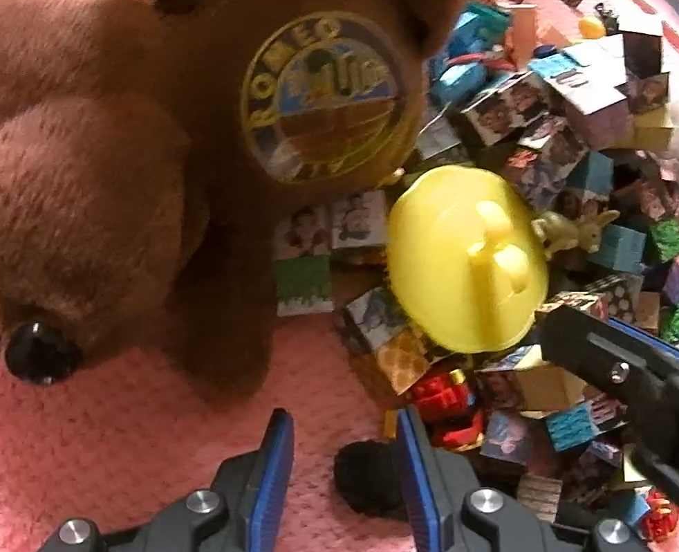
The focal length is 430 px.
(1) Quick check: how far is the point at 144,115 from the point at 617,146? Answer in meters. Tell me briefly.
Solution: Just about 0.207 m.
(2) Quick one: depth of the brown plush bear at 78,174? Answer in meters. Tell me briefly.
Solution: About 0.066 m.
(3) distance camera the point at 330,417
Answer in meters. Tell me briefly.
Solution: 0.163 m from the camera.
